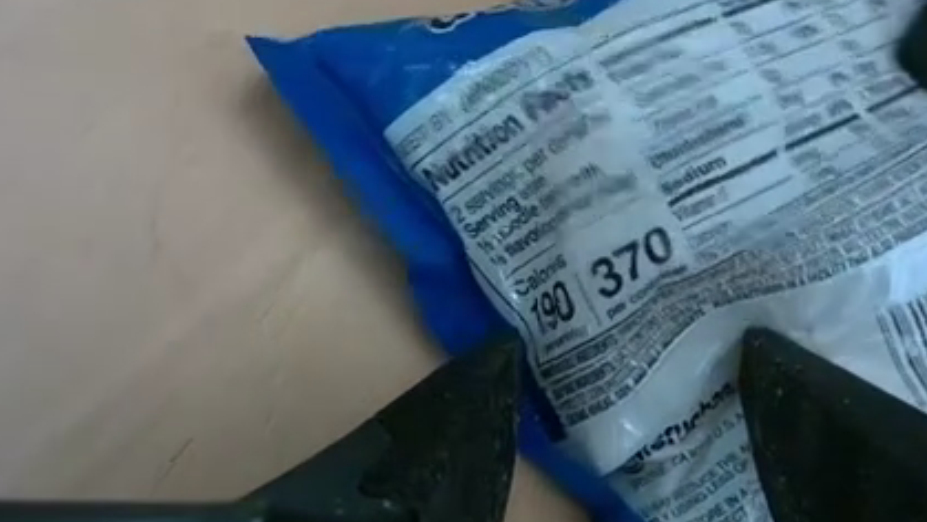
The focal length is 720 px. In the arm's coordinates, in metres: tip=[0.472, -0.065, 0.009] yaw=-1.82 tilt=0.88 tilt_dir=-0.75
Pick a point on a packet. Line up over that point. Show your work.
Packet: at (655, 166)
Where the gripper would land: (627, 356)
Offset right in the image ≈ -0.006 m, after correcting for the viewing angle (in raw pixels, the point is right of the landing spot)
Offset up in the image ≈ 0.023 m
Image right, in the arm's axes = (cos(yaw), sin(yaw)) = (cos(-1.82), sin(-1.82)) = (-0.247, -0.969)
Image up, in the arm's axes = (-sin(yaw), cos(yaw)) = (0.969, -0.247)
Move = offset right · image right + offset up · image up = -0.006 · (-0.247, -0.969) + 0.023 · (0.969, -0.247) = (0.024, 0.000) m
Goal = tip + move = (0.472, -0.065) + (0.024, 0.000) = (0.496, -0.065) m
Distance to move = √(0.024² + 0.000²) = 0.024 m
Lined up already (within 0.02 m)? 0.024 ≥ 0.02, so no
